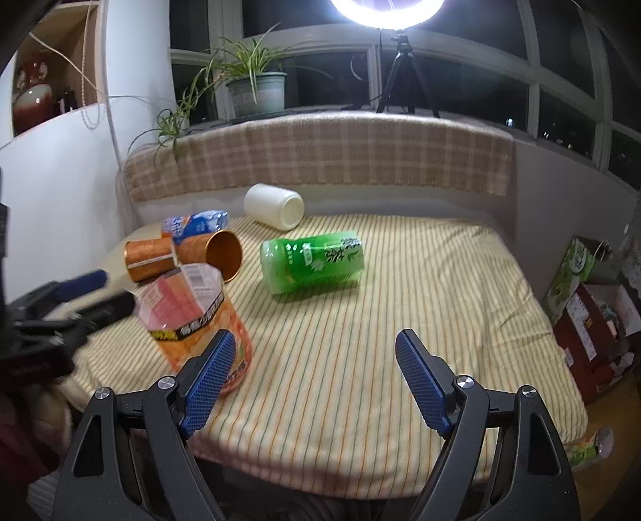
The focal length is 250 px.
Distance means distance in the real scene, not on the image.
how far between the point at 330,356 and the point at 423,392
15.6 cm.
how far between the point at 134,344 and the point at 252,132
40.7 cm.
how far between the point at 198,106 and the point at 272,263
115.4 cm.
From where the camera sits, does the point at 272,263 lie nearer than the point at 220,206? Return a boolean.
True
Which is closer to the camera if you compare the point at 423,392 and the point at 134,344?
The point at 423,392.
Find the distance between the point at 198,106 and the camera.
92.4 cm.
Could you estimate how far the point at 252,132 is from the camera?
41.0 cm.
From this vantage point, how far off is the point at 330,356?
22.7 cm.
